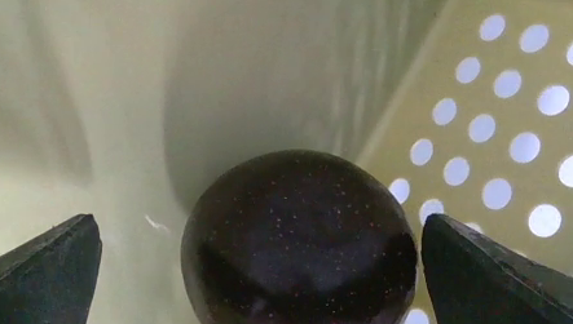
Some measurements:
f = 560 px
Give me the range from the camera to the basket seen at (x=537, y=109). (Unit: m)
~0.156 m.
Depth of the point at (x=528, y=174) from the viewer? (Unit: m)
~0.152 m.
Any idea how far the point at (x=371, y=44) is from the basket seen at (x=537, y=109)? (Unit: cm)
~5.5 cm.
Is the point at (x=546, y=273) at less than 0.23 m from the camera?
Yes.
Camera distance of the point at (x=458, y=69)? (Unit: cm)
~18.0 cm.
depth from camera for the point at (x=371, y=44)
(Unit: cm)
~18.4 cm.
